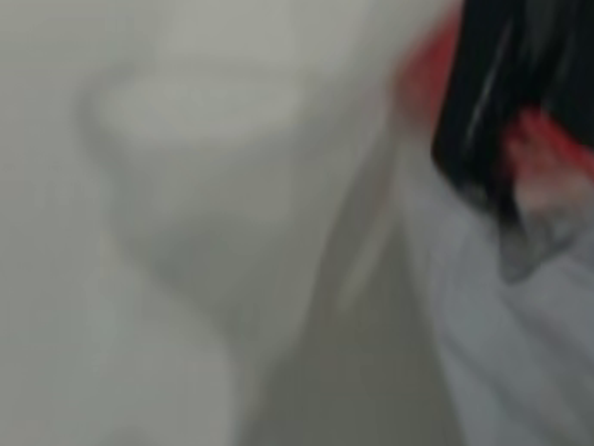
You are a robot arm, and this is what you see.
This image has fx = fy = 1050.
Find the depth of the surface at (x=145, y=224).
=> 29.9 cm
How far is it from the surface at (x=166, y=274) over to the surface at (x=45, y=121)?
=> 6.5 cm
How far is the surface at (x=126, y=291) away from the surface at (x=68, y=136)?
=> 5.7 cm
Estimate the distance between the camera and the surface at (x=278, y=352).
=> 28.1 cm
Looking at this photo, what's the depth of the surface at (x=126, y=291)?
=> 28.6 cm
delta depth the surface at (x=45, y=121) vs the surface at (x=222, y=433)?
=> 5.2 cm
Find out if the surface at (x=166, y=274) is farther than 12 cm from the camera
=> yes
